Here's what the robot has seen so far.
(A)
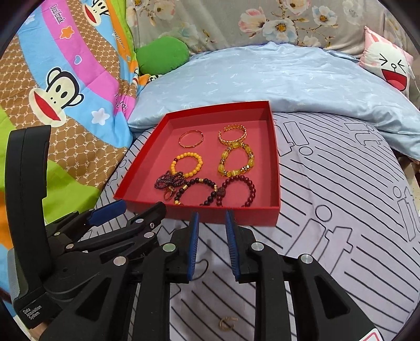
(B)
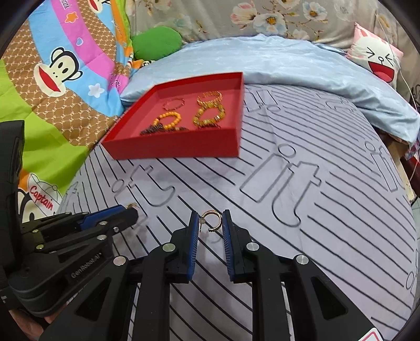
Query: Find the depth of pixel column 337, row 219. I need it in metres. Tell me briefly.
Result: Maybe 0.14 m.
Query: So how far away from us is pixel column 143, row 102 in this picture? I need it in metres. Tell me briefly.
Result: Roughly 0.35 m from the viewpoint.
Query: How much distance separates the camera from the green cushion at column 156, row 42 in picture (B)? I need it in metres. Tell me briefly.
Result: Estimated at 0.72 m.
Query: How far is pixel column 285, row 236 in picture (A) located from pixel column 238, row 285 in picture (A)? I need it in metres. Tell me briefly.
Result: Close to 0.08 m.
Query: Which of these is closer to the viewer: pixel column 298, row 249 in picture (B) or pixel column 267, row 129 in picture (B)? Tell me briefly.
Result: Going with pixel column 298, row 249 in picture (B).
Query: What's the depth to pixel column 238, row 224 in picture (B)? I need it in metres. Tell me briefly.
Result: Depth: 0.16 m.
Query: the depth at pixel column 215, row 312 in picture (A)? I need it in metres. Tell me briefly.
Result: The depth is 0.14 m.
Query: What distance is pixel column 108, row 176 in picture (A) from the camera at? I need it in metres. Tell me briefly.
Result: Roughly 0.34 m.
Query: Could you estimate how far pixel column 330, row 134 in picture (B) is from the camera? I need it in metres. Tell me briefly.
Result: Pixel column 330, row 134 in picture (B) sits about 0.21 m away.
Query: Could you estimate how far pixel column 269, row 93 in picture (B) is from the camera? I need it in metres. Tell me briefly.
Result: The depth is 0.32 m.
